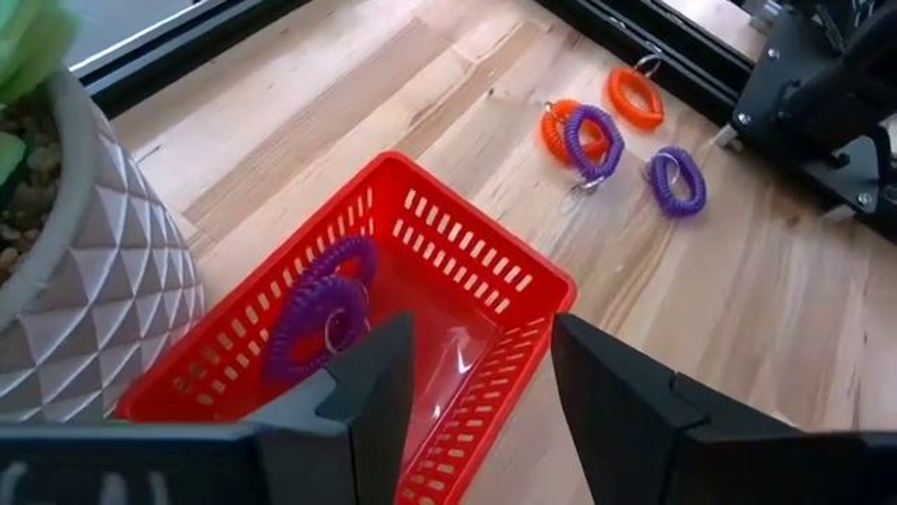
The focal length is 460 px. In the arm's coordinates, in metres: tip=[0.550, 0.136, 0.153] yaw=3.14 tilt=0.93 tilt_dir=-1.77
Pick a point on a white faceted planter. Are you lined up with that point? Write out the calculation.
White faceted planter: pixel (77, 267)
Going straight down, the gripper lands at: (404, 438)
Gap right in the image ≈ -0.100 m
Gap up in the image ≈ 0.014 m
Image right, in the arm's axes = (cos(yaw), sin(yaw)) = (cos(3.14), sin(3.14)) = (-1.000, 0.002)
Image up, in the arm's axes = (-sin(yaw), cos(yaw)) = (-0.002, -1.000)
Move = gap right × image right + gap up × image up = -0.100 × (-1.000, 0.002) + 0.014 × (-0.002, -1.000) = (0.100, -0.014) m
Target = tip + move = (0.550, 0.136) + (0.100, -0.014) = (0.650, 0.122) m
Length of the move = √(0.100² + (-0.014)²) = 0.101 m
Lined up (within 0.02 m)? 0.101 ≥ 0.02, so no
